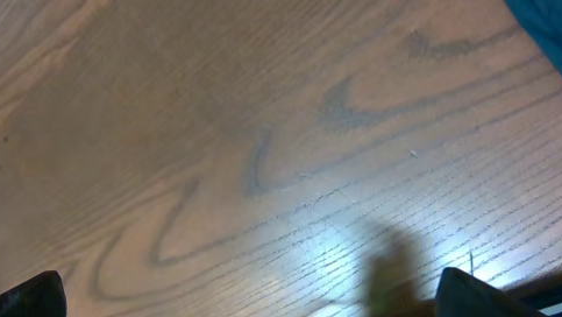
**Question:** Need depth of the spot at pixel (521, 69) from the camera. (in cm) Just the number.
**Answer:** 26.6

**Question:** Please give distance of the spot at pixel (521, 69) from the spot at pixel (339, 281). (in cm) Just the number.
**Answer:** 20.8

**Question:** What's the range from the camera to the spot at pixel (313, 118)? (in cm) Just the number.
**Answer:** 30.8

**Question:** What depth would a depth sensor at the camera report for the spot at pixel (472, 55)? (in cm) Just the number.
**Answer:** 27.1

**Question:** Please report the distance between the lens and the spot at pixel (339, 281). (in cm) Just the number.
**Answer:** 32.9

